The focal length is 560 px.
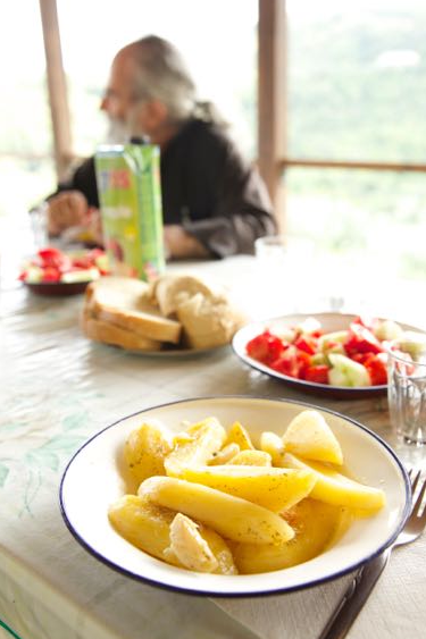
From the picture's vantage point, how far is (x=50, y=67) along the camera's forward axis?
4314mm

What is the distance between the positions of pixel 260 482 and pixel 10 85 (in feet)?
19.2

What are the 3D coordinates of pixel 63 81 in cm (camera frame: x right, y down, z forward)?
(-117, -186, 434)

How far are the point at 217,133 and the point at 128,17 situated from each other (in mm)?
2363

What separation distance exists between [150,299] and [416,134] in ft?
9.72

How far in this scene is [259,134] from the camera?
10.2ft

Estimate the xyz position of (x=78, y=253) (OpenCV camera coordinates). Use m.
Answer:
(-0.38, -0.19, 1.60)

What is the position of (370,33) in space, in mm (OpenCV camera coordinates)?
(977, -1771, 3425)

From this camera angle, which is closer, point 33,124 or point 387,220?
point 387,220

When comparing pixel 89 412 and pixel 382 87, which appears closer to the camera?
pixel 89 412

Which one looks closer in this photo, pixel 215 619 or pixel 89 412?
pixel 215 619

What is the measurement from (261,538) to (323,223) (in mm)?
3556

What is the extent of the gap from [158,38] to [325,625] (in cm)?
224

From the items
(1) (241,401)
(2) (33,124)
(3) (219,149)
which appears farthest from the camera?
(2) (33,124)

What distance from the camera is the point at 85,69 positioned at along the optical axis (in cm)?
447

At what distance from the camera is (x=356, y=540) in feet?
1.45

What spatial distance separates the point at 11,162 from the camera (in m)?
5.16

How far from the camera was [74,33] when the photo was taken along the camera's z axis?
431 cm

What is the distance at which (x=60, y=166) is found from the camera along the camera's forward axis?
4.52 meters

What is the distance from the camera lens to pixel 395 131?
355cm

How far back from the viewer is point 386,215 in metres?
3.71

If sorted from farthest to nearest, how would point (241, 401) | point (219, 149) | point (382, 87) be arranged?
1. point (382, 87)
2. point (219, 149)
3. point (241, 401)

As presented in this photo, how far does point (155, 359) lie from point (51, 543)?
48 cm
